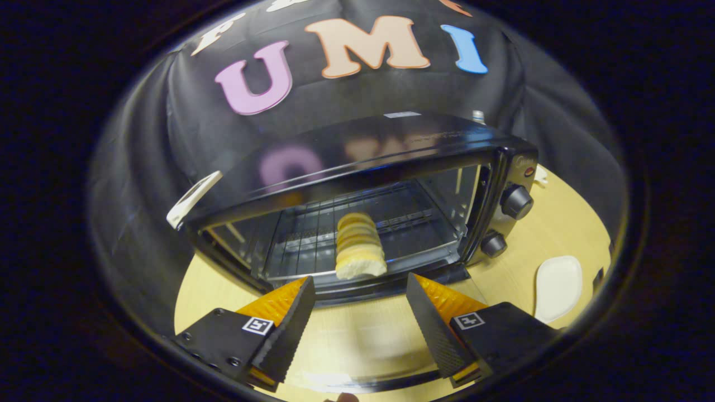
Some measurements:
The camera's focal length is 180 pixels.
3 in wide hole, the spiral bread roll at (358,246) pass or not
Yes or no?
yes
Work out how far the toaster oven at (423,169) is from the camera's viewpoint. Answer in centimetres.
about 10 cm
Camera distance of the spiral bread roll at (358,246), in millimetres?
about 167 mm
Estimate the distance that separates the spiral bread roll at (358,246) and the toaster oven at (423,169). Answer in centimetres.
about 10 cm
